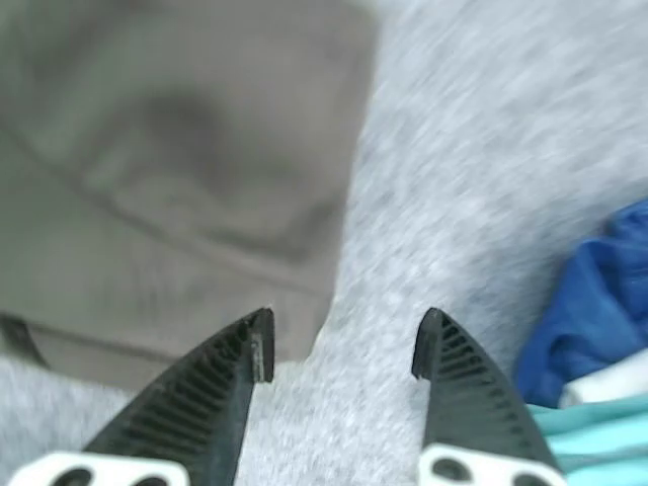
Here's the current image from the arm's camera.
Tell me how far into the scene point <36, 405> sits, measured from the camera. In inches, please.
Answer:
Around 7.8 inches.
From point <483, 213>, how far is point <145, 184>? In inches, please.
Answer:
Around 5.4 inches.
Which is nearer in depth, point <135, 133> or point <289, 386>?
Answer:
I'd say point <135, 133>.
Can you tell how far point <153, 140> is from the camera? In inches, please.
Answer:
6.9 inches, roughly.
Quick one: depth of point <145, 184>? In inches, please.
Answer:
Depth: 7.1 inches.
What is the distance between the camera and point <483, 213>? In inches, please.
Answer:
It's roughly 7.6 inches from the lens.
